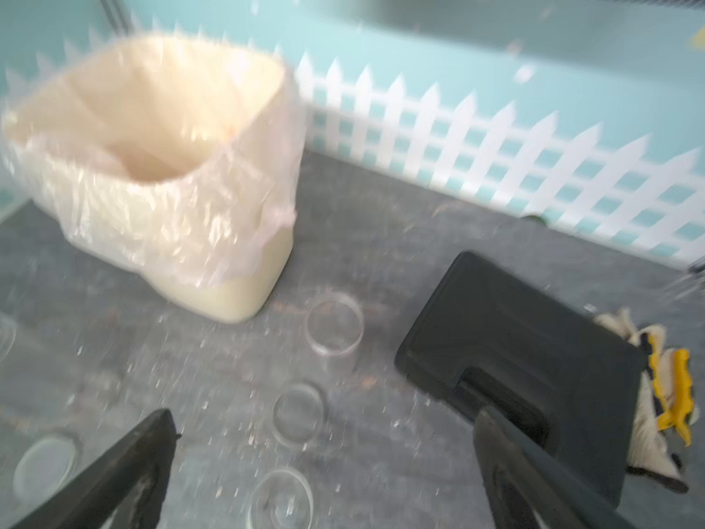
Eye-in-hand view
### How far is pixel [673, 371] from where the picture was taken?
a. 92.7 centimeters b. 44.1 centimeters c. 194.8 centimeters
b. 44.1 centimeters

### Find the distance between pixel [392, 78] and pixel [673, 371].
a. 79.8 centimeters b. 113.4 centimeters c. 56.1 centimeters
c. 56.1 centimeters

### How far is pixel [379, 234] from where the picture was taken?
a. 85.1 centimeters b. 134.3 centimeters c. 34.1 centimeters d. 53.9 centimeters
d. 53.9 centimeters

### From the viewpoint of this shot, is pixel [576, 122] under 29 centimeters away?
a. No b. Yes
a. No

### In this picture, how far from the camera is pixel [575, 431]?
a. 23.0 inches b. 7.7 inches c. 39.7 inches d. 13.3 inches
d. 13.3 inches

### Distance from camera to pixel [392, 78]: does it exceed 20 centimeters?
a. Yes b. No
a. Yes

